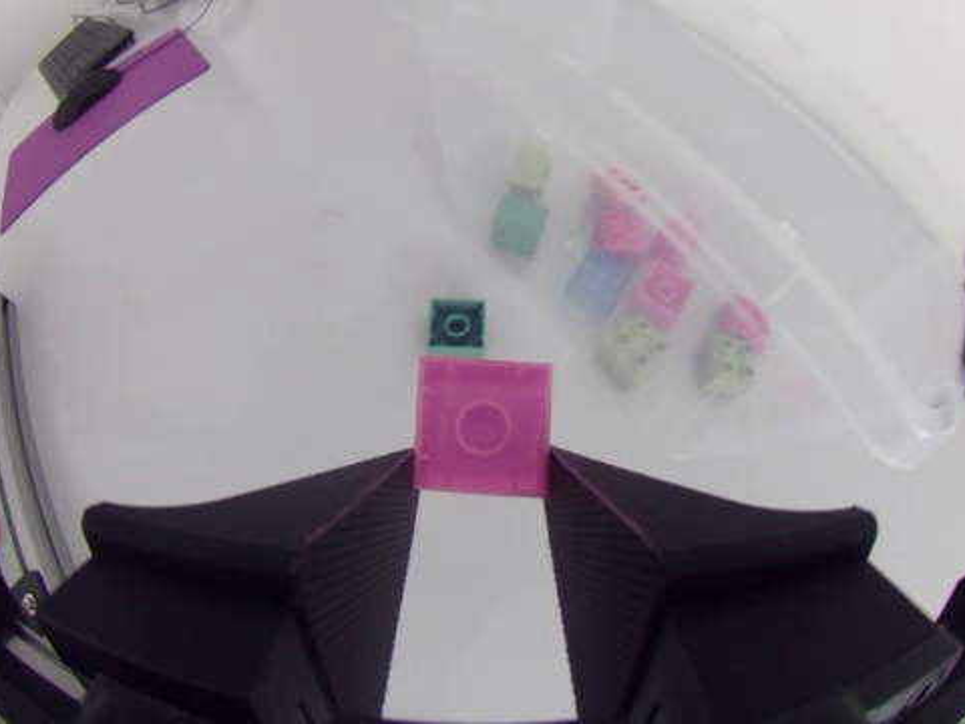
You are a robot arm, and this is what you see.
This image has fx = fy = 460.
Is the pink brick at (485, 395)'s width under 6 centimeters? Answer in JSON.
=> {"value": true}
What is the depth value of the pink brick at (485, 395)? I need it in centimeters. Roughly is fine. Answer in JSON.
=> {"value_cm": 9}
